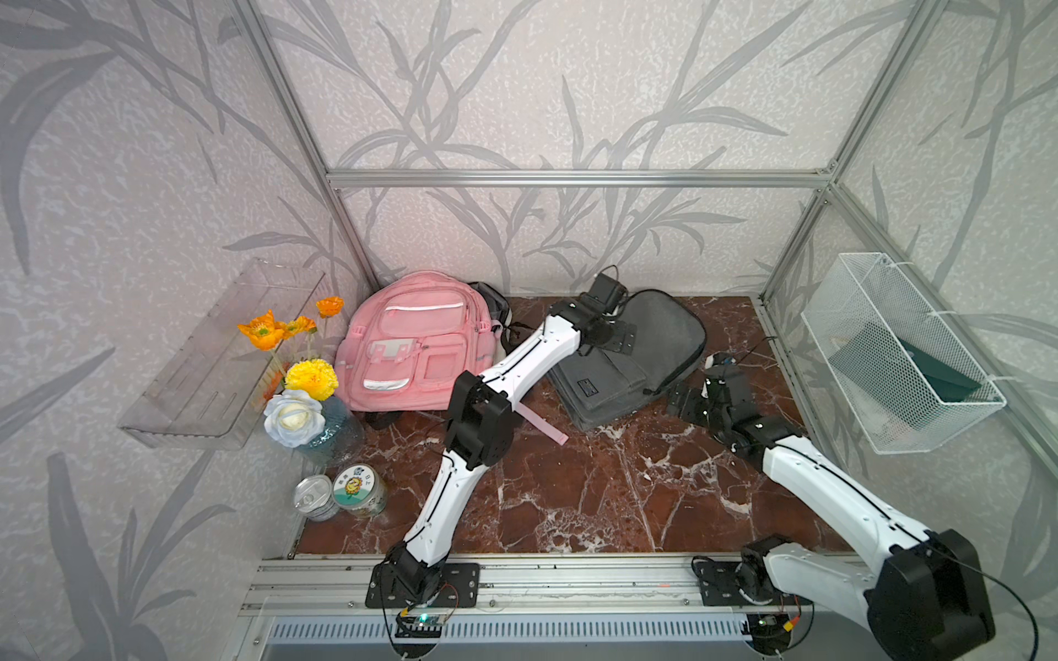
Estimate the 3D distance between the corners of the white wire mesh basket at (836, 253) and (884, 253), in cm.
9.4
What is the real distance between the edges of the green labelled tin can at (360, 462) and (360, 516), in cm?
10.0
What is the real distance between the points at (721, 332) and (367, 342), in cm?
96.5
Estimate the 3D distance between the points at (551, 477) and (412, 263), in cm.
72.4
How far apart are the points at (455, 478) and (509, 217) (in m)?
0.697
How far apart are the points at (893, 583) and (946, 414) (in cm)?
33.7
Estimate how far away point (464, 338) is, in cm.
103.1
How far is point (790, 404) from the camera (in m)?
1.005
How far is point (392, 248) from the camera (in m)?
1.133
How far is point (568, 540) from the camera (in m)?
0.803
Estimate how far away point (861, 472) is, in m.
0.907
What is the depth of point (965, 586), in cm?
40.6
